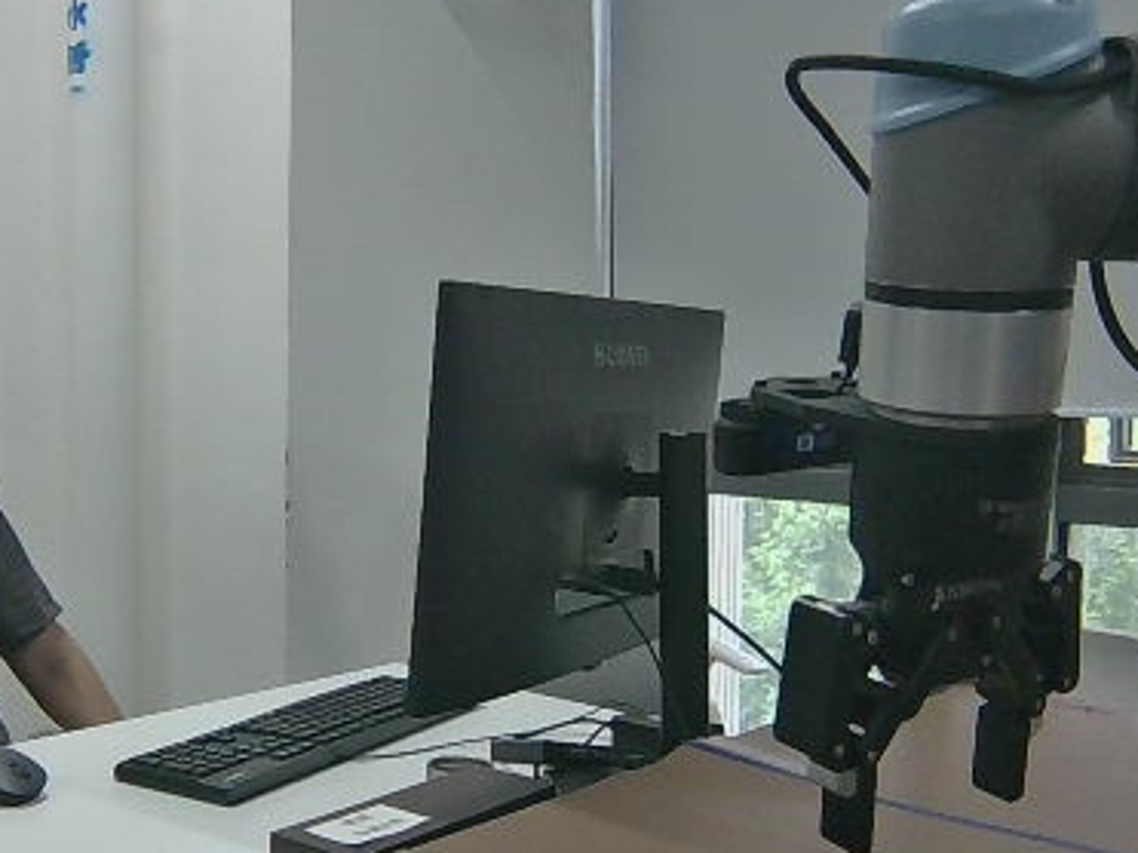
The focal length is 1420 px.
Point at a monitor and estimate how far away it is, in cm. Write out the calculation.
Location: (572, 406)
Edge pixels: (559, 677), (589, 295)
Apparent size = sqrt((589 - 559)**2 + (677 - 295)**2) = 383 px
Physical size ~ 31.7 cm
Depth = focal length * physical size / apparent size = 1420 * 31.7 / 383 = 117.5 cm
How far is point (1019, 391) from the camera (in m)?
0.517
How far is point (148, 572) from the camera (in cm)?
261.1
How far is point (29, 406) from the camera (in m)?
2.625
